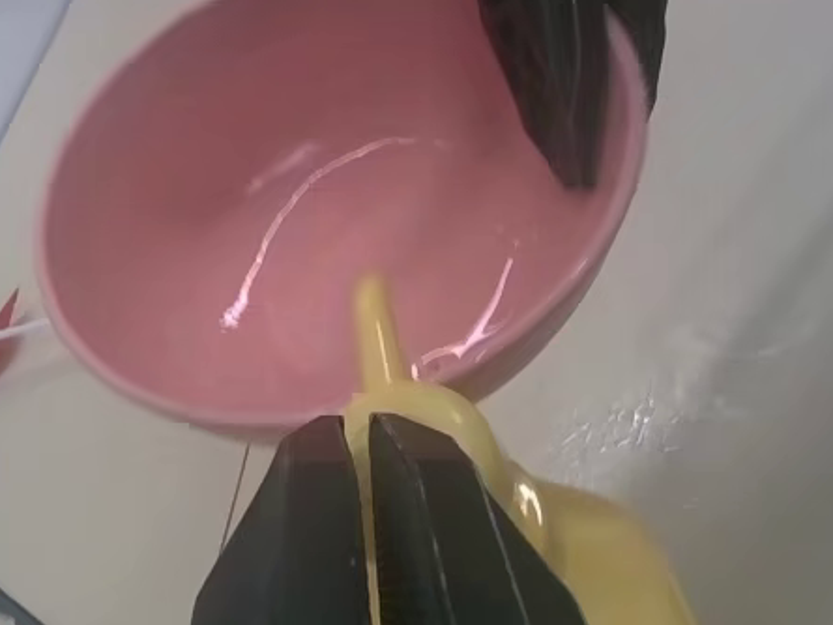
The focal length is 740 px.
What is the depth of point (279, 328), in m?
0.180
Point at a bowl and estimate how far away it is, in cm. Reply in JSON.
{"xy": [319, 131], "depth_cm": 19.2}
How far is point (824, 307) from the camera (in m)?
0.263
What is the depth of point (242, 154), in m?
0.192
